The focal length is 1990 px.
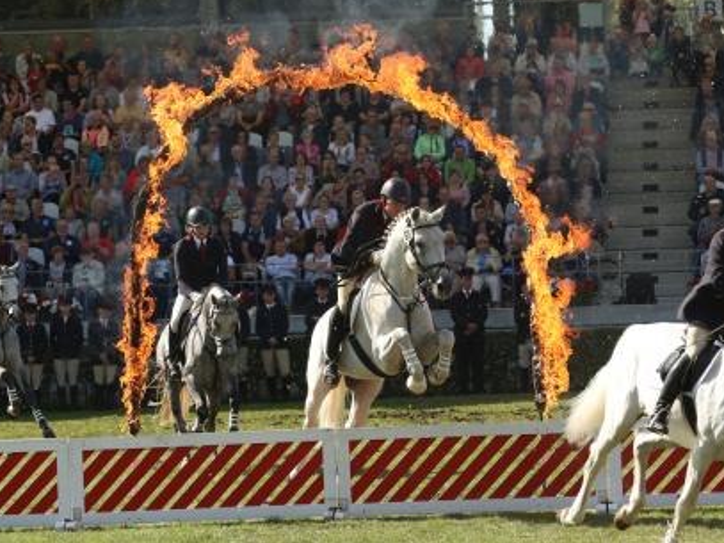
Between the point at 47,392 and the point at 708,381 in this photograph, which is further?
the point at 47,392

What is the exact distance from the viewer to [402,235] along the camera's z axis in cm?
1734

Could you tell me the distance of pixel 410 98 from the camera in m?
19.7

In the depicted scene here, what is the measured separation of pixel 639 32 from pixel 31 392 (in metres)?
14.7

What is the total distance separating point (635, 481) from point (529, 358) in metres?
13.1

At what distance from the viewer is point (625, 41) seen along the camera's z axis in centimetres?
3303

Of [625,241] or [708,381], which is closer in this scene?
[708,381]

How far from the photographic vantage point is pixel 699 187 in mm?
30661

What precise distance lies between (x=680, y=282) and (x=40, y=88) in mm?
10923

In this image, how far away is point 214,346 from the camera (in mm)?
20822

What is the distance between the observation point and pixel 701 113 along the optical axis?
104 ft

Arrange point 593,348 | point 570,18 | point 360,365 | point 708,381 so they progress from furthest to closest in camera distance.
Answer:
1. point 570,18
2. point 593,348
3. point 360,365
4. point 708,381

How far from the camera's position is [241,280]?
94.6 ft

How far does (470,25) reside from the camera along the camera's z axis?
32571 millimetres

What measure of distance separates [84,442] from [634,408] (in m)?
4.54

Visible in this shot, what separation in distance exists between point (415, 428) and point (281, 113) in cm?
1553

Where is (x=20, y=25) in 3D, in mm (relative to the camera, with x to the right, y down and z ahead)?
(-5903, -4243, 34559)

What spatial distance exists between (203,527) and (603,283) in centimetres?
1389

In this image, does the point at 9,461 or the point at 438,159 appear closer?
the point at 9,461

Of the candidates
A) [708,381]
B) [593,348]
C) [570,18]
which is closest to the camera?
[708,381]

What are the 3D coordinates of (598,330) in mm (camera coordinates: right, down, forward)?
(3312, 822, 27876)

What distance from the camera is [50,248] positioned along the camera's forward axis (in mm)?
29665

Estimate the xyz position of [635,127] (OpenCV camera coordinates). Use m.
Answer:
(4.48, -2.36, 32.53)
